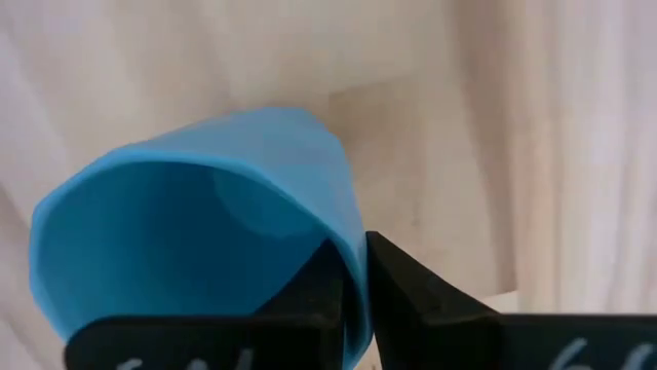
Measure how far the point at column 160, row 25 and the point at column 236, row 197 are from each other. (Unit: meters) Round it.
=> 0.09 meters
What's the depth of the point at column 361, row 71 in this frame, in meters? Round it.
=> 0.16 meters
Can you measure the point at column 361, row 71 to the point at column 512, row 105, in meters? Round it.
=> 0.08 meters
